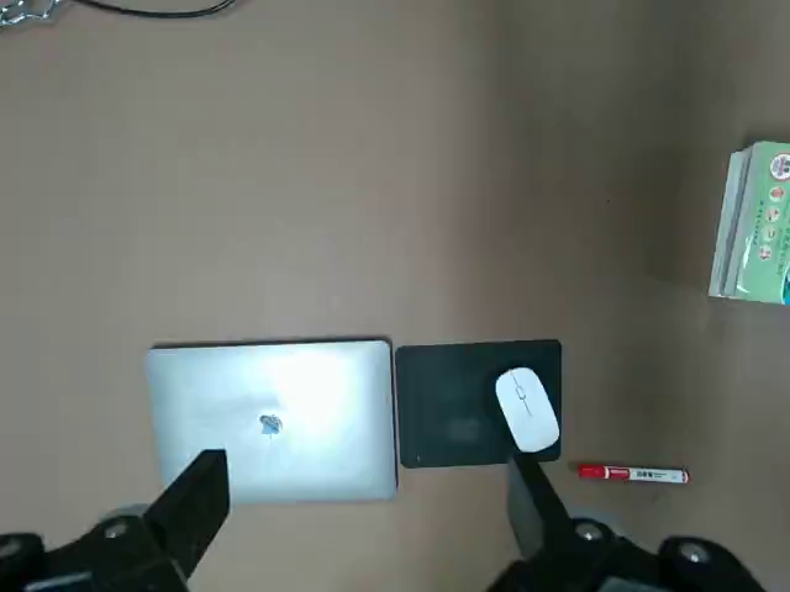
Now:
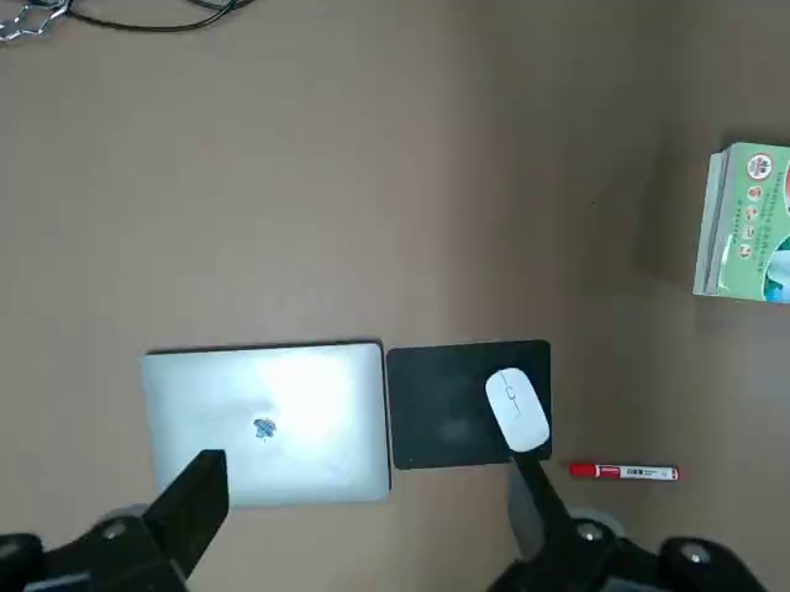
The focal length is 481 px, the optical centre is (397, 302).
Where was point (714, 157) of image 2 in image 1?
[734, 156]
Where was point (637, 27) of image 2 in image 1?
[660, 19]
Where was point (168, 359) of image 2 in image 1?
[173, 354]
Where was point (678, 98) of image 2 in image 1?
[699, 93]
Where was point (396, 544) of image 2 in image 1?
[402, 542]
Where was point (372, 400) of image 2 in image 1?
[379, 398]
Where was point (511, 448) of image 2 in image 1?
[520, 448]
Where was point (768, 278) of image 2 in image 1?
[787, 280]
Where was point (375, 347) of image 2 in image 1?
[384, 344]
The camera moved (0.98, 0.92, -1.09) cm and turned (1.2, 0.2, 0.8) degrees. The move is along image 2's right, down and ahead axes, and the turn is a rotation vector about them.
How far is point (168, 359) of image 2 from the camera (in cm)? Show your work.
Same point in image 1: (173, 354)
Lens distortion: small
Without the rotation = (173, 354) rotated by (-1.2, -0.2, -0.8) degrees = (171, 367)
Parallax in y = 367 − 359 = 8 px, too small to triangulate
Depth by eye ≈ 60.1 cm
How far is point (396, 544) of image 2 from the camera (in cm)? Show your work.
Same point in image 1: (402, 542)
Lens distortion: small
Without the rotation = (402, 542) rotated by (-1.2, -0.2, -0.8) degrees = (404, 555)
Parallax in y = 555 − 544 = 11 px
Pixels from centre = 555 − 302 = 253 px
Depth = (focal length × move down − pixels from centre × move ahead) ÷ parallax = (481 × 0.92 − 253 × (-1.09)) ÷ 11 = (442.52 − (-275.77)) ÷ 11 = 718.29 ÷ 11 = 65.3 cm
